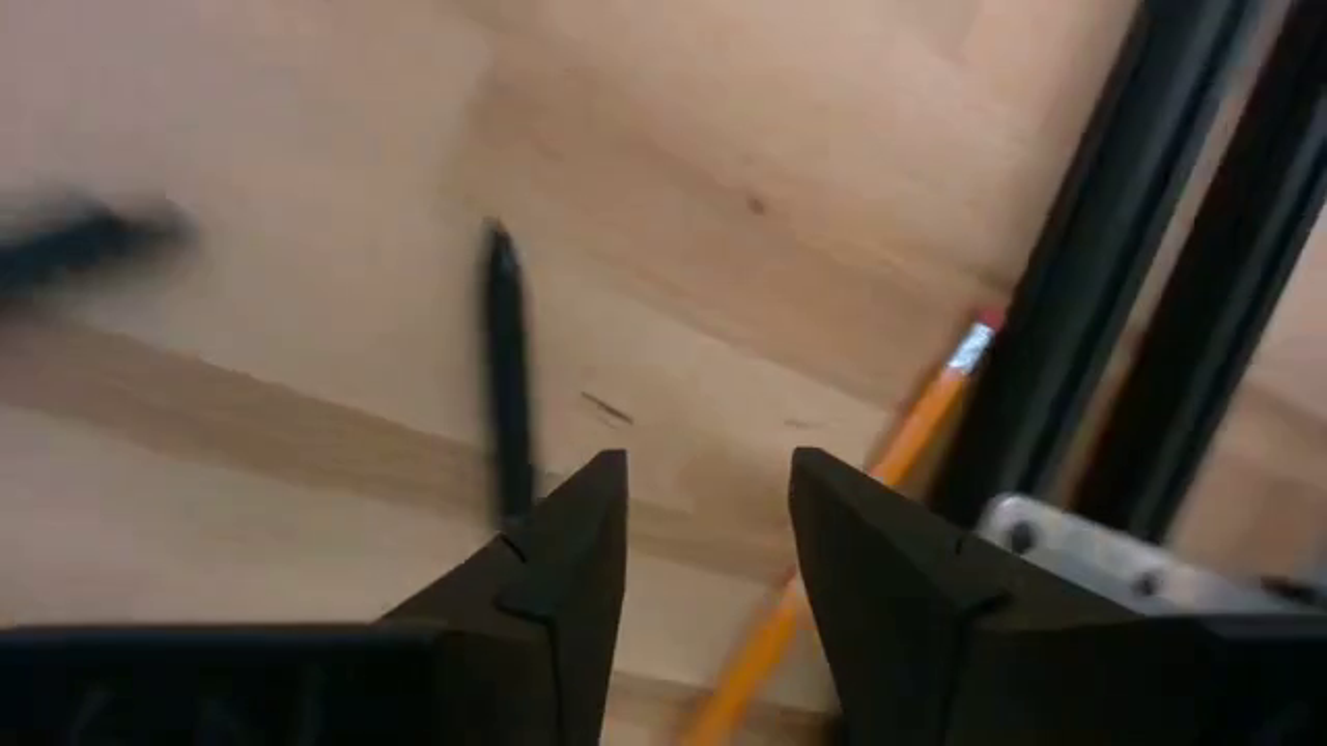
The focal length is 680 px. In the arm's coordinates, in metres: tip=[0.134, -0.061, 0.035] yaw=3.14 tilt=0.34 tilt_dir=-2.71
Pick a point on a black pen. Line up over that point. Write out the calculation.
Black pen: at (504, 293)
Spot straight below the gripper: (636, 403)
Error right in the image ≈ -0.029 m
Error up in the image ≈ 0.026 m
Image right, in the arm's axes = (cos(yaw), sin(yaw)) = (cos(3.14), sin(3.14)) = (-1.000, 0.002)
Image up, in the arm's axes = (-sin(yaw), cos(yaw)) = (-0.002, -1.000)
Move = error right × image right + error up × image up = -0.029 × (-1.000, 0.002) + 0.026 × (-0.002, -1.000) = (0.029, -0.026) m
Target = tip + move = (0.134, -0.061) + (0.029, -0.026) = (0.163, -0.087) m
Distance to move = √(0.029² + (-0.026)²) = 0.039 m
Lined up before moving (within 0.02 m)? 0.039 ≥ 0.02, so no
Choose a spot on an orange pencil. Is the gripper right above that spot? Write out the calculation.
Orange pencil: at (757, 660)
Spot straight below the gripper: (636, 403)
Error right in the image ≈ 0.034 m
Error up in the image ≈ -0.077 m
Image right, in the arm's axes = (cos(yaw), sin(yaw)) = (cos(3.14), sin(3.14)) = (-1.000, 0.002)
Image up, in the arm's axes = (-sin(yaw), cos(yaw)) = (-0.002, -1.000)
Move = error right × image right + error up × image up = 0.034 × (-1.000, 0.002) + (-0.077) × (-0.002, -1.000) = (-0.034, 0.077) m
Target = tip + move = (0.134, -0.061) + (-0.034, 0.077) = (0.100, 0.016) m
Distance to move = √((-0.034)² + 0.077²) = 0.084 m
Lined up (within 0.02 m)? 0.084 ≥ 0.02, so no
